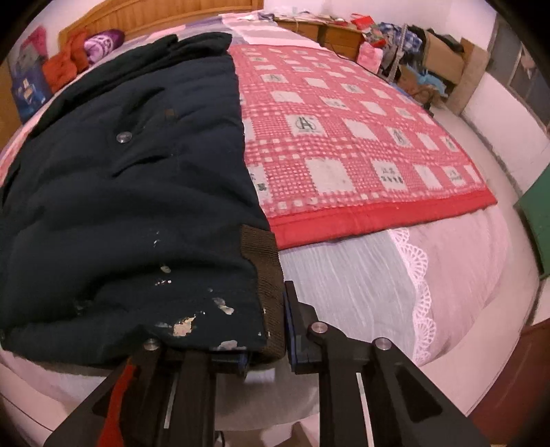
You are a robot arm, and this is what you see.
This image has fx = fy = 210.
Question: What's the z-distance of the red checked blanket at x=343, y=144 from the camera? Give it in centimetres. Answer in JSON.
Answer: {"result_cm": 21}

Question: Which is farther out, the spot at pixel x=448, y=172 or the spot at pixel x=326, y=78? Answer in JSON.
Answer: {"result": "spot at pixel x=326, y=78"}

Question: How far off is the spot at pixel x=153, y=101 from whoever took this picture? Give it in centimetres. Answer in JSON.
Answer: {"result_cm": 20}

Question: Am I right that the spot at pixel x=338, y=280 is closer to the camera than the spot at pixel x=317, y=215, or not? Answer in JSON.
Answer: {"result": true}

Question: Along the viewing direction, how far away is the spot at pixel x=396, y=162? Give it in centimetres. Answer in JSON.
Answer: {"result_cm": 22}

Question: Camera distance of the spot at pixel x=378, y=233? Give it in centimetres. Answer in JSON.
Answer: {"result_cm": 16}

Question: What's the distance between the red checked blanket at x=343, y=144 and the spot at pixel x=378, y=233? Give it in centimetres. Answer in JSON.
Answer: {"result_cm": 11}

